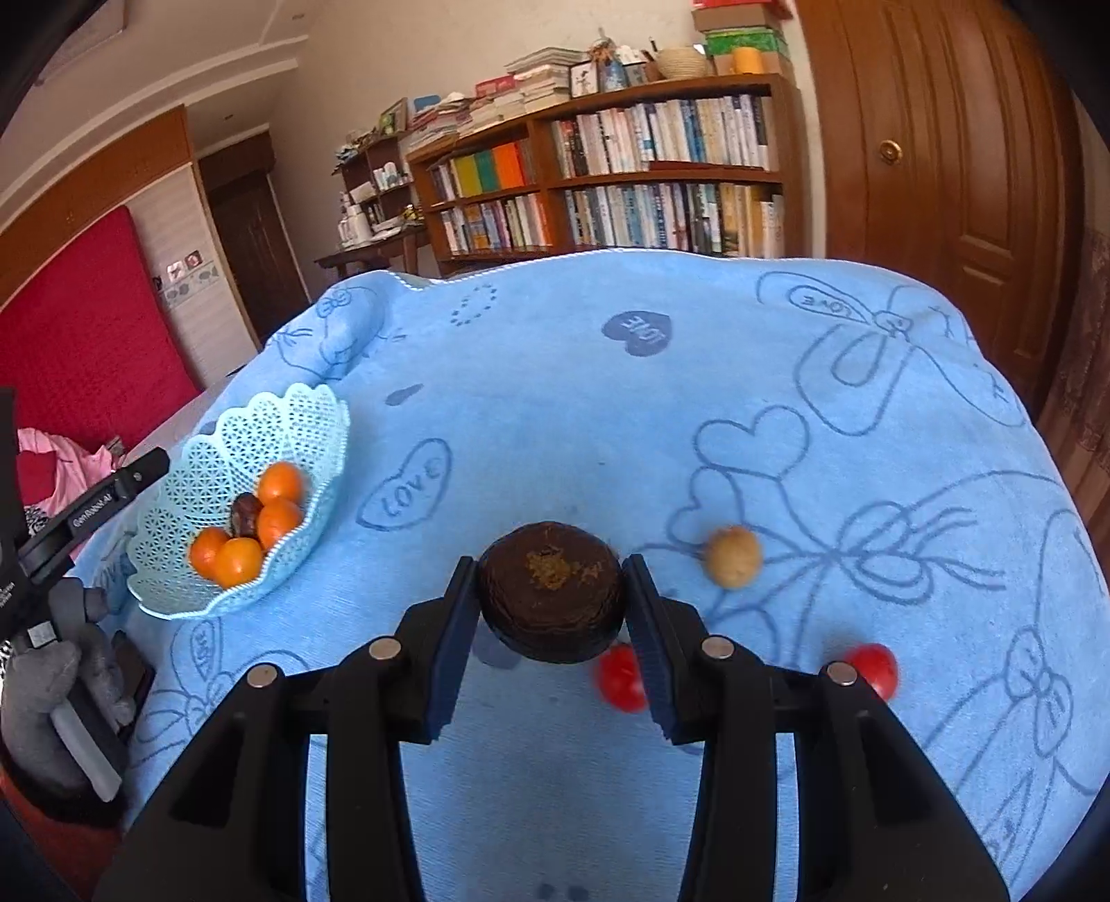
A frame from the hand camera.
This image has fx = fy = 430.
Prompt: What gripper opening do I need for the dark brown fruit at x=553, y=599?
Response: 3.7 cm or so.

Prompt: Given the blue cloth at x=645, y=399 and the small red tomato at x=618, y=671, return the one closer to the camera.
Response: Going with the small red tomato.

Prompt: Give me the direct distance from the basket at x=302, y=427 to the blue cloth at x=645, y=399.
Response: My estimate is 27.0 cm.

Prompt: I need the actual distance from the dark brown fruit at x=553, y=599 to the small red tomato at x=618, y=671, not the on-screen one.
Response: Straight line: 6.0 cm.

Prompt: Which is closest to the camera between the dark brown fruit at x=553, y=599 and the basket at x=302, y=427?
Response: Pretty sure it's the dark brown fruit.

